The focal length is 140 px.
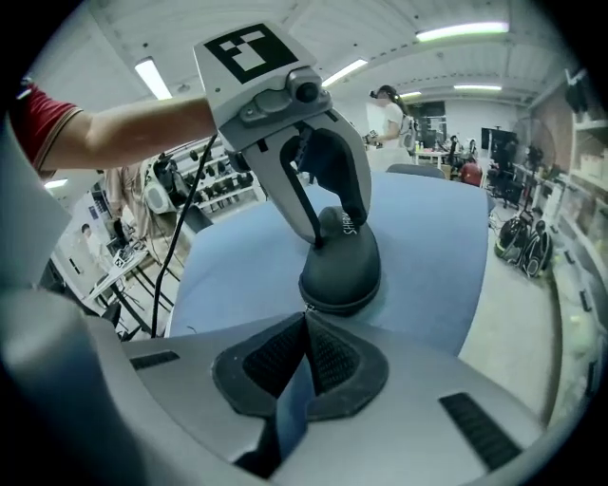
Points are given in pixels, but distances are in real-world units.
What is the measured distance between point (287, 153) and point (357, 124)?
5.50 meters

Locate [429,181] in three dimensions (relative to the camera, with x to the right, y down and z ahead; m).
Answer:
(0.427, -0.205, 0.385)

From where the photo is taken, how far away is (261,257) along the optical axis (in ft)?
0.80

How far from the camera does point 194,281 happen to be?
0.23 metres

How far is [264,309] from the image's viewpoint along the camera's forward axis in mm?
154

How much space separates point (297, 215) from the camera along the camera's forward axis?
110mm

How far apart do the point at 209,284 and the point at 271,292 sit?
0.13 m

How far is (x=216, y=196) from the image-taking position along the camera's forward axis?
2.92m

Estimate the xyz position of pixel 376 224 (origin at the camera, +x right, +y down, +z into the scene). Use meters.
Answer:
(0.128, -0.030, 0.245)

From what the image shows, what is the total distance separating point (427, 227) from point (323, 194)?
34.6cm

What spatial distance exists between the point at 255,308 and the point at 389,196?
15.24 inches

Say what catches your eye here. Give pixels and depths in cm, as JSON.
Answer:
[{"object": "case", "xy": [341, 270], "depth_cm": 10.6}]

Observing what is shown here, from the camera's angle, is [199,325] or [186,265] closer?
[199,325]

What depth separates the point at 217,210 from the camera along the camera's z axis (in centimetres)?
374.5

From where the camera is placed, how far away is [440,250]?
0.15 m

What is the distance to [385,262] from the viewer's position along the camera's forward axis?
16.6cm

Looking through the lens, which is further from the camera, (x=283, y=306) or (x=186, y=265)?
(x=186, y=265)

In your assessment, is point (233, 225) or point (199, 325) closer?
point (199, 325)
